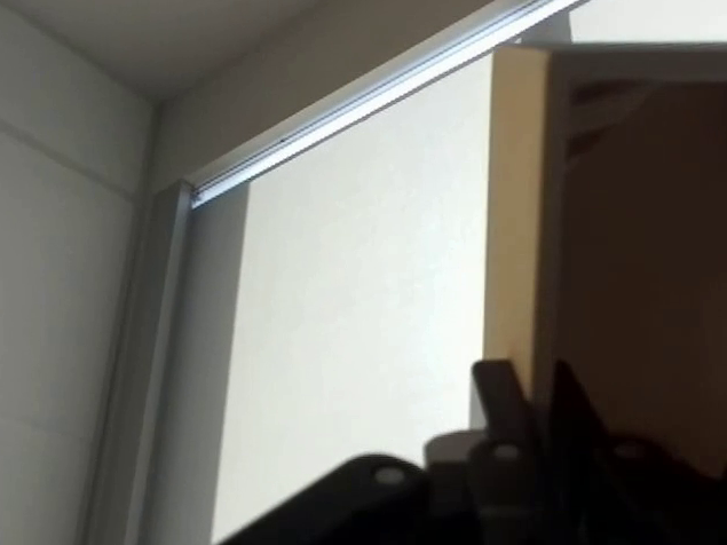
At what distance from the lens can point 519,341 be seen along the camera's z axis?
0.154 m

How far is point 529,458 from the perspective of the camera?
123 millimetres

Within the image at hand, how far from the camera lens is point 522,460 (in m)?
0.122

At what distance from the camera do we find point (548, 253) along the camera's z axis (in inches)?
5.58

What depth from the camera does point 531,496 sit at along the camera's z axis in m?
0.111

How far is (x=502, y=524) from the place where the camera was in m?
0.099

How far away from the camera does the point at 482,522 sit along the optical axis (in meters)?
0.101

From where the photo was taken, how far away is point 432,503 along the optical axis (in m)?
0.119

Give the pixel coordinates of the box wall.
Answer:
[518,197]
